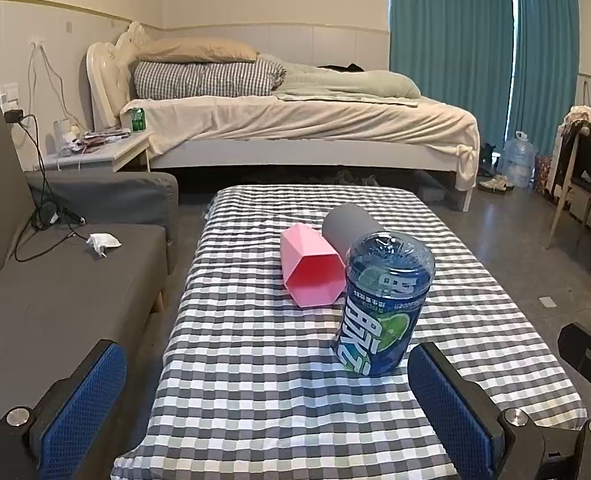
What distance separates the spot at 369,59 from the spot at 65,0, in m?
2.603

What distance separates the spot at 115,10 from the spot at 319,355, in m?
2.313

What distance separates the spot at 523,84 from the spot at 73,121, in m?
4.056

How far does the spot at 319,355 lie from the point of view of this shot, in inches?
11.7

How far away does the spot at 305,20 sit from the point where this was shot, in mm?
2670

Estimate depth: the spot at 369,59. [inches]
113.4

